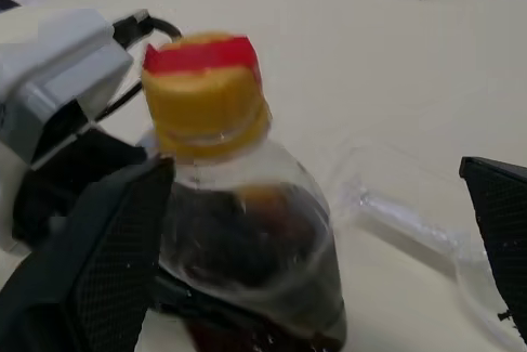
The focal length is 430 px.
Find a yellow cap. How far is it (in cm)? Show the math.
Pixel: (205, 94)
Endpoints: (149, 110), (260, 82)
Apparent span = √((260 - 149)² + (110 - 82)²) = 114 px
True span ≈ 2.9 cm
Distance from the camera = focal length × true span / apparent span = 430 × 2.9 / 114 = 10.9 cm
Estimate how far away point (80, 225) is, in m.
0.07
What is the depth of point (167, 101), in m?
0.10
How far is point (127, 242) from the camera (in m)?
0.07
